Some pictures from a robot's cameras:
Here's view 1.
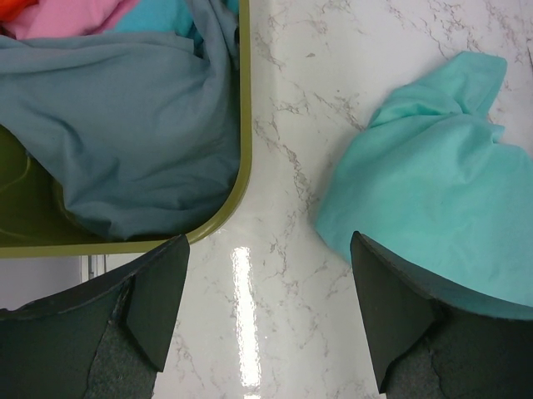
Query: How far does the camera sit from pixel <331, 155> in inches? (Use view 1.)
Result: 16.9 inches
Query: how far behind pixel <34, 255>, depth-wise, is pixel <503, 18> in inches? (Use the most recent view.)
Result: 7.5 inches
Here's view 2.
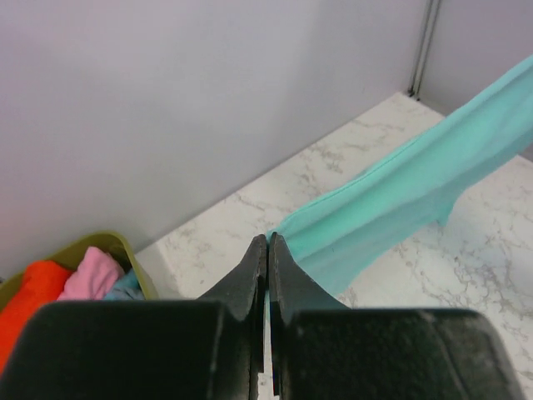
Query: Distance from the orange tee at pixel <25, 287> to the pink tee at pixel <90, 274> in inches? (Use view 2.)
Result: 4.4 inches
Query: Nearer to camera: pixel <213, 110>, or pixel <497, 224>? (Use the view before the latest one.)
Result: Pixel <213, 110>
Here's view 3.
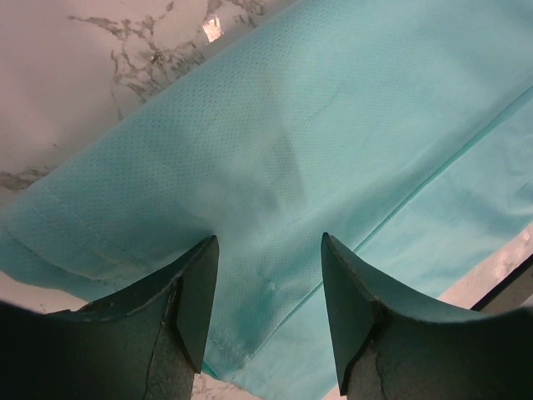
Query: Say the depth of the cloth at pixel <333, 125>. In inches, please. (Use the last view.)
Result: 6.2 inches
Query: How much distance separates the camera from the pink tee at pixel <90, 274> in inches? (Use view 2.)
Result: 23.7 inches
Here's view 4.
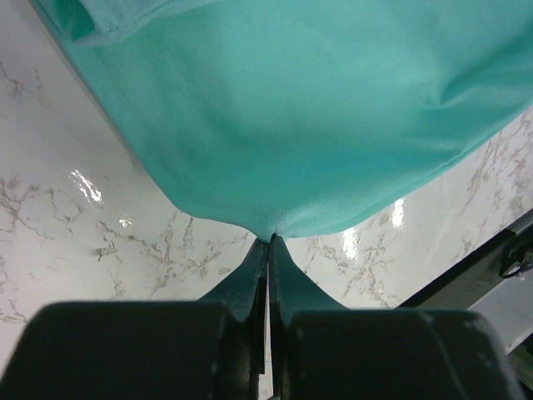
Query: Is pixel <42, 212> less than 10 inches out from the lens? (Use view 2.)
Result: Nope
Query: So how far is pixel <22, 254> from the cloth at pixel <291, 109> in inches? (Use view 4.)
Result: 6.9 inches
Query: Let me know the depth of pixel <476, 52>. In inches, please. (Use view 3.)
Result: 7.2 inches
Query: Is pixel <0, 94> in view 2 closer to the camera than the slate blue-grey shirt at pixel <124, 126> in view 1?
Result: Nope
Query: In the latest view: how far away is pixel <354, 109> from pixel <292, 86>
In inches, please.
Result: 2.1 inches
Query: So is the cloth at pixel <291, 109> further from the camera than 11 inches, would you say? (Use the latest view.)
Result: Nope
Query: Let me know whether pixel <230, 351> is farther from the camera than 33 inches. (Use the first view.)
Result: Nope
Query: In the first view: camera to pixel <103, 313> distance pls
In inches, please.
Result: 3.0 inches
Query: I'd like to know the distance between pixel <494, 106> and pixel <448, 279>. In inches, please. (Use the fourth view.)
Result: 11.0 inches
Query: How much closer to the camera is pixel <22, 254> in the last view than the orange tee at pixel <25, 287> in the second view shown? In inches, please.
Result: 16.2 inches
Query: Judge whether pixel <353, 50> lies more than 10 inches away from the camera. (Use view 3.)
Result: Nope
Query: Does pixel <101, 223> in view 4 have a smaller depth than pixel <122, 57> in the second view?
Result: Yep
